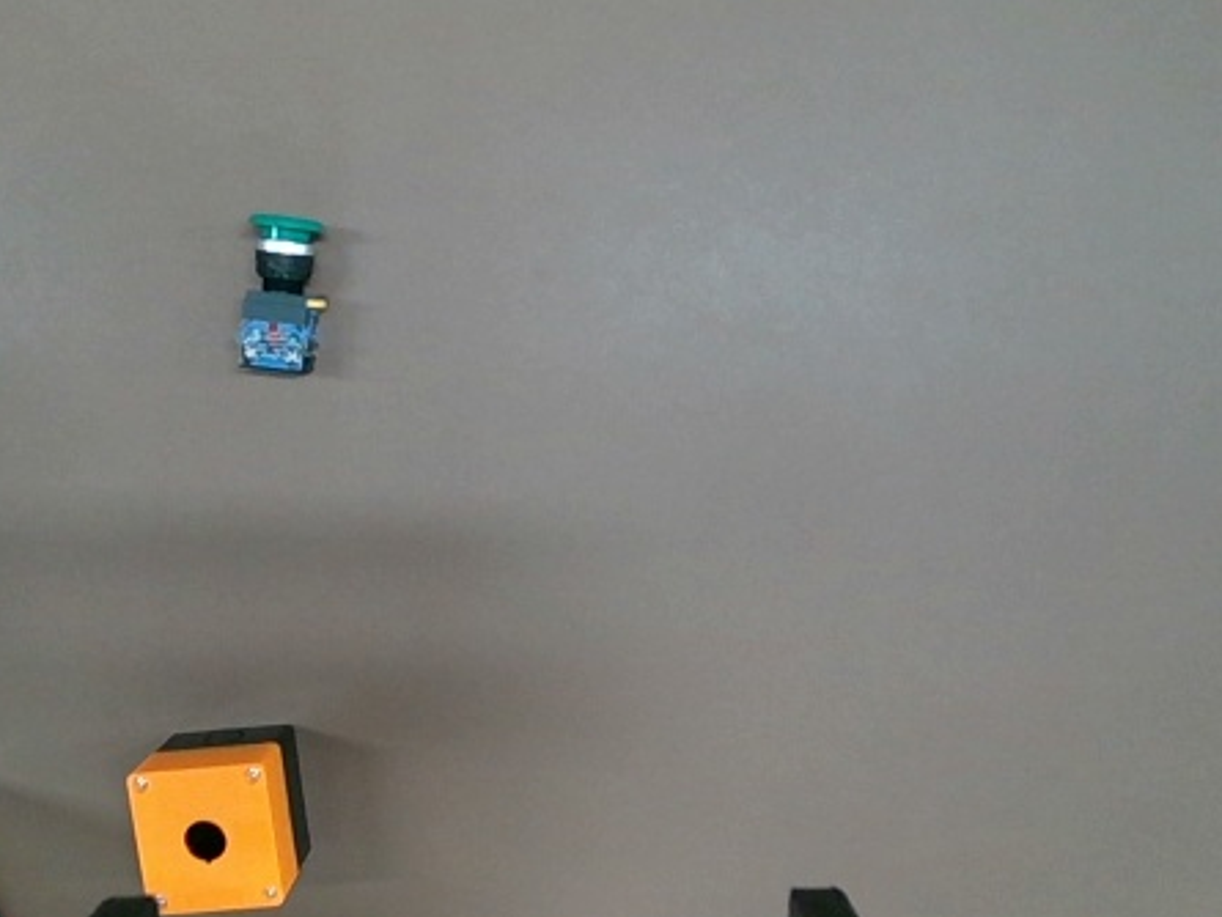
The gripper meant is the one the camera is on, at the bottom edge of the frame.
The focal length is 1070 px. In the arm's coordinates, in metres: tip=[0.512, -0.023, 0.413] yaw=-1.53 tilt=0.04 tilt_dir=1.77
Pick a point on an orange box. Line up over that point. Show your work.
Orange box: at (221, 822)
Spot straight below the gripper: (553, 538)
Offset right in the picture ~ -0.170 m
Offset up in the picture ~ -0.135 m
Picture right, in the arm's axes = (cos(yaw), sin(yaw)) = (cos(-1.53), sin(-1.53)) = (0.041, -0.999)
Picture up, in the arm's axes = (-sin(yaw), cos(yaw)) = (0.999, 0.041)
Move = offset right * picture right + offset up * picture up = -0.170 * (0.041, -0.999) + (-0.135) * (0.999, 0.041) = (-0.142, 0.164) m
New position = tip + move = (0.512, -0.023) + (-0.142, 0.164) = (0.370, 0.141) m
Distance to move = sqrt((-0.142)**2 + 0.164**2) = 0.217 m
Lined up already (within 0.02 m)? 0.217 >= 0.02, so no
